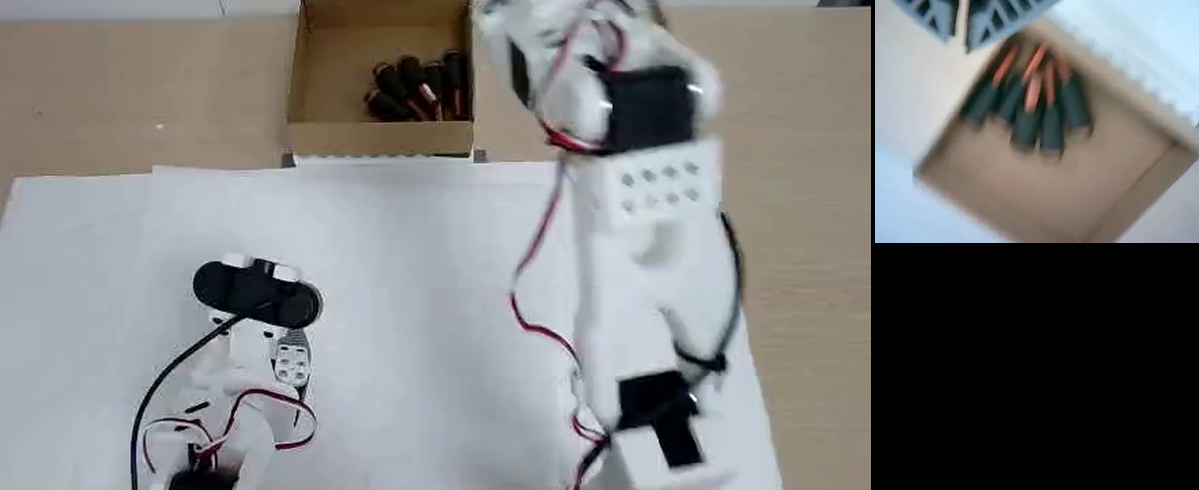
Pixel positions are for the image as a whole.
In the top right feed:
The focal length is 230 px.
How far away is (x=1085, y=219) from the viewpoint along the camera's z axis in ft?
1.102

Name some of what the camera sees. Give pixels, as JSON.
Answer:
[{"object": "box", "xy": [1117, 167]}]
